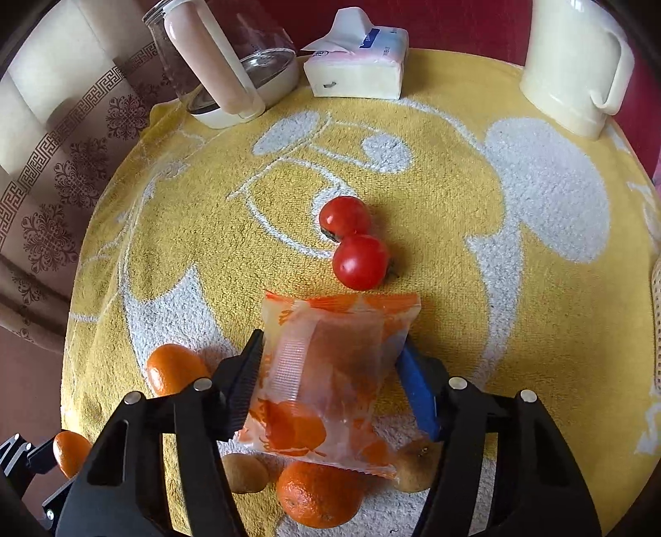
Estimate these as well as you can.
Give me the range from the camera to the orange snack packet at x=326, y=371. (in centimetres) Answer in JSON. -> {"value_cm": 9.2}
From this vantage point, how far off is the point at x=118, y=333 (centimetres)? Answer in JSON. -> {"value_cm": 16.3}
More than 7.1 cm between the camera and the point at x=499, y=321? Answer in JSON. -> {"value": true}
The point at x=516, y=206 farther than the point at x=225, y=411 by (centimetres)? Answer in JSON. -> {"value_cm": 6.6}
I'm wondering how far the orange snack packet at x=326, y=371 is from the point at x=225, y=411. (in centimetres) Answer in JSON. -> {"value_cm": 4.1}
How much distance separates the camera from the point at x=304, y=242 (centimetres)? Answer in JSON. -> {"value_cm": 15.7}
